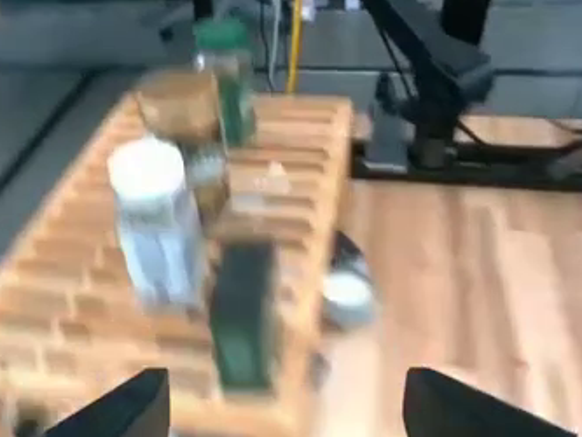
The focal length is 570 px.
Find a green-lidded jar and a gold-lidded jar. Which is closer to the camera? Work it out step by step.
Green-lidded jar: at (219, 34), depth ~ 48.1 cm
Gold-lidded jar: at (177, 91), depth ~ 41.3 cm
Depths: 41.3 < 48.1
Closer: gold-lidded jar
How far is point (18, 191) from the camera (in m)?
2.084
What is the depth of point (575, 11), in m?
2.594
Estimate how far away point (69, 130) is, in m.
2.371
